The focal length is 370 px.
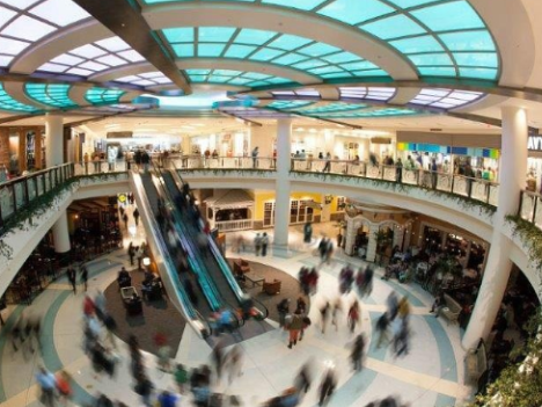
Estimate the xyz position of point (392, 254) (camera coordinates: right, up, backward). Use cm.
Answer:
(650, -277, -2082)

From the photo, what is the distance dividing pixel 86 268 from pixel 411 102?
16.1 metres

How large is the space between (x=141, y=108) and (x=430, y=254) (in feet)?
57.1

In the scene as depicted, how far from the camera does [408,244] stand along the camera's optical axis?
21569mm

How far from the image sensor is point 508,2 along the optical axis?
15.2ft

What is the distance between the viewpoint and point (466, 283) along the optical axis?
16.7 metres

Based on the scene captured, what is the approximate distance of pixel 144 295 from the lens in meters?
14.8

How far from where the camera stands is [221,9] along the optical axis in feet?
20.7

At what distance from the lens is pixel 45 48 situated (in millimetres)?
7309

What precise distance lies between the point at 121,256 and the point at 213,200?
803cm

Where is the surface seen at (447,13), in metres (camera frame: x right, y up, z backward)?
(2.59, 2.81, -5.76)

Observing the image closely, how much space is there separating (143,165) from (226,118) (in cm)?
789

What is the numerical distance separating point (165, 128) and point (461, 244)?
2663 centimetres

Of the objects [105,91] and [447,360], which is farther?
[105,91]

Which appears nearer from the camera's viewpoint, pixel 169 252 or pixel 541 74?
pixel 541 74

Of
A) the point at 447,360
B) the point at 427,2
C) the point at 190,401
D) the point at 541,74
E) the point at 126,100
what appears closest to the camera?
the point at 427,2

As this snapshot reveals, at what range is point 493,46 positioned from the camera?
258 inches

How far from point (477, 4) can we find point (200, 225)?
12.4 metres

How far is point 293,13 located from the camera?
651 centimetres

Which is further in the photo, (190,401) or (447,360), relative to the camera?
(447,360)

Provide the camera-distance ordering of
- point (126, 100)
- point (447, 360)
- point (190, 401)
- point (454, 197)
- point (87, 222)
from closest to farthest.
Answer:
1. point (190, 401)
2. point (447, 360)
3. point (454, 197)
4. point (126, 100)
5. point (87, 222)

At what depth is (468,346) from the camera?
40.5ft

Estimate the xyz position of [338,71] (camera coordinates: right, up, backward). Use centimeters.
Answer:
(193, 381, -1097)
